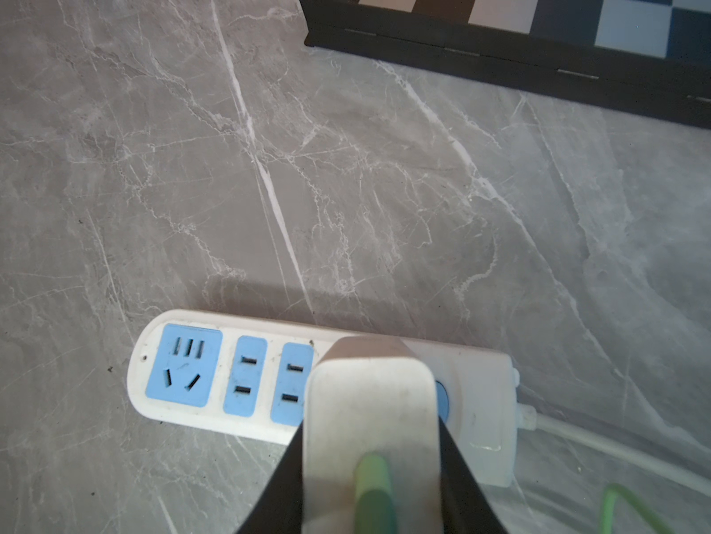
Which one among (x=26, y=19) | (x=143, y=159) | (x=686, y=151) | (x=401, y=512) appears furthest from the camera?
(x=26, y=19)

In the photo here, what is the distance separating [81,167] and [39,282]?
0.08 metres

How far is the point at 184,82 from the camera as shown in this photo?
0.803 feet

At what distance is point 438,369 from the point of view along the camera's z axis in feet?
0.45

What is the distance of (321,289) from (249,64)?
182 millimetres

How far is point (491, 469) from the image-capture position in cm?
12.4

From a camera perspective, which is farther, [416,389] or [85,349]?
[85,349]

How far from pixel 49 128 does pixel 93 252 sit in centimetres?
12.0

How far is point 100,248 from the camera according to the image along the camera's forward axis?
21.7 cm

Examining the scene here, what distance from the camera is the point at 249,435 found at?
0.477 ft

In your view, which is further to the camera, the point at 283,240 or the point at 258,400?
the point at 283,240

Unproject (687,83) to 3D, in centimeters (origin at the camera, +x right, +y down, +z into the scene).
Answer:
(18.5, -9.5, 15.3)

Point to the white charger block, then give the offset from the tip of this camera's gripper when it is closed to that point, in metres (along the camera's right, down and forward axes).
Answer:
(371, 407), offset (-0.003, -0.018, -0.025)

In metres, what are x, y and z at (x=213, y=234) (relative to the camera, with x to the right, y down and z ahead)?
(-0.094, -0.021, 0.206)

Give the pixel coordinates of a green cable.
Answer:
(608,509)

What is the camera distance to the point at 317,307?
182 millimetres

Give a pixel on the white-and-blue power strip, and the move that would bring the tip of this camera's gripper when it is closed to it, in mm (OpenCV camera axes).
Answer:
(187, 370), offset (-90, -1, 60)

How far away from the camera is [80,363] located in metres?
0.20

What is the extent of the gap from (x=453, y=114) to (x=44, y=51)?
1.181 ft

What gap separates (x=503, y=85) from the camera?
0.649 feet
